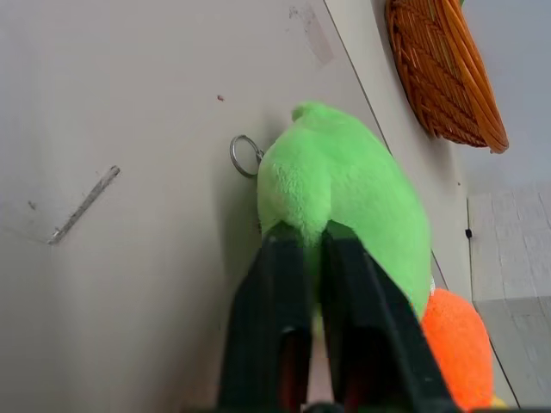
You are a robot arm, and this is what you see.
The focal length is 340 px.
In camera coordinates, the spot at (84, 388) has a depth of 74 mm.
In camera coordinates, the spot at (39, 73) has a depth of 85 mm.
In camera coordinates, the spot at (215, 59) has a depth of 140 mm.
